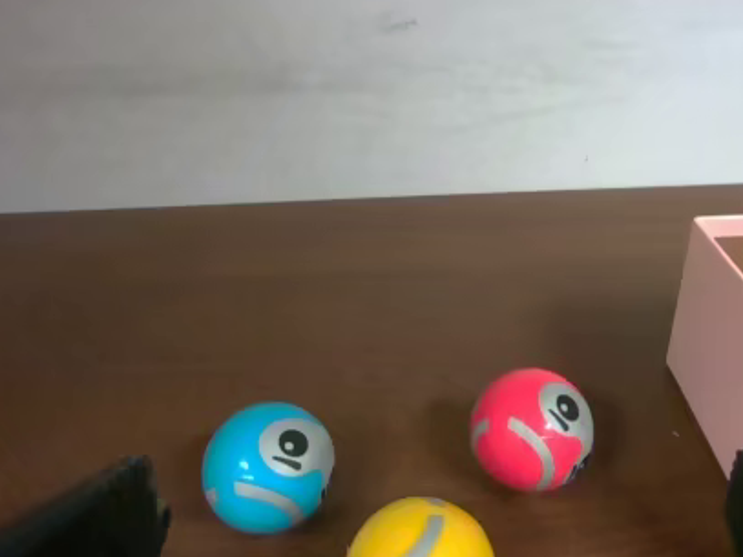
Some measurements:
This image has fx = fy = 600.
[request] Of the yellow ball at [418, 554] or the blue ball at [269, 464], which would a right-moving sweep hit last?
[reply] the yellow ball
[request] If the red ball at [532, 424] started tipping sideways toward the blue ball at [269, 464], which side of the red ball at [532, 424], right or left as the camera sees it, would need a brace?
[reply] left
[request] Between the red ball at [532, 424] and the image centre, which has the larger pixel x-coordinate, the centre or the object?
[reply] the object
